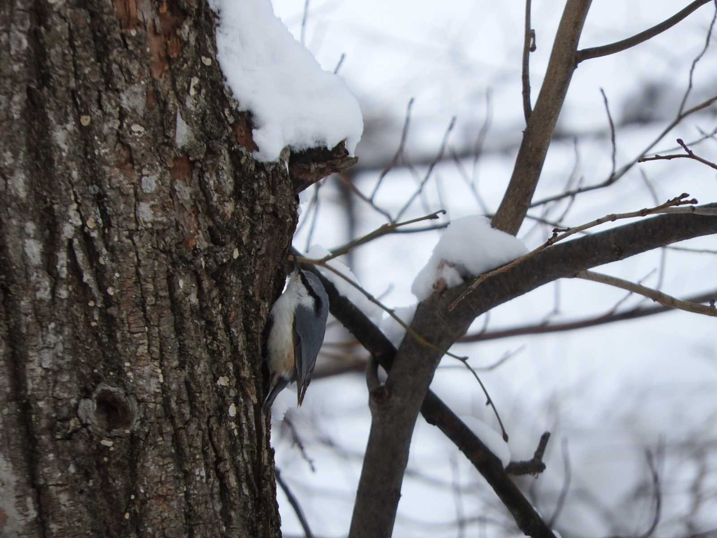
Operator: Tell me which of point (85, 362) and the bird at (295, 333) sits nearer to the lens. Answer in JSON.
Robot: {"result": "point (85, 362)"}
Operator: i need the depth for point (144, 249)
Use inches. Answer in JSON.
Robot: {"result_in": 25.6}
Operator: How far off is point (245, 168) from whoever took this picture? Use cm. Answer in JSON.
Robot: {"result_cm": 69.2}
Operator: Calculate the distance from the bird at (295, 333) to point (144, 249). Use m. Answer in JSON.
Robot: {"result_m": 0.262}
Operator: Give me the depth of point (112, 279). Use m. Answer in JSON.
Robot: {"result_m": 0.640}
